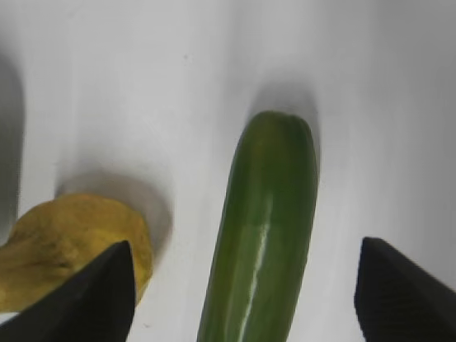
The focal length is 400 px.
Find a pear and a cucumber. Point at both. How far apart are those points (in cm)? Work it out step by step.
Pear: at (66, 231), depth ≈ 19.4 cm
Cucumber: at (261, 247), depth ≈ 18.7 cm
Gap in the image plane ≈ 9.3 cm
Depth gap = 19.4 − 18.7 = 0.7 cm
Total distance = √(gap in the image plane² + depth gap²) = √(9.3² + 0.7²) = 9.3 cm
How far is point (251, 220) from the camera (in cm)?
18.7
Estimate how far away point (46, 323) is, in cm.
7.6
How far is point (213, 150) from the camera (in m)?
0.23
